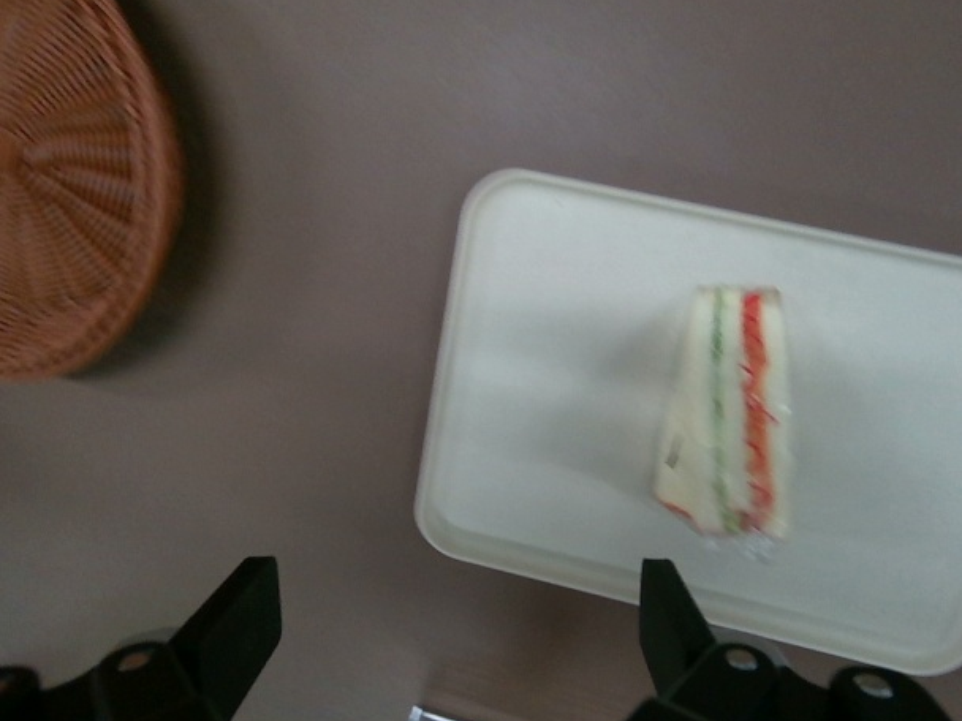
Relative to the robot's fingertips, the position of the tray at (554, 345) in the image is higher.
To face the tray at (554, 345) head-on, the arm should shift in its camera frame up.
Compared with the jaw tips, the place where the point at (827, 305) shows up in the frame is higher.
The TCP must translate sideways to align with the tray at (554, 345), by 1.6 inches to the right.
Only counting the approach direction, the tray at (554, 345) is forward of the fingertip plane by 9.3 inches.
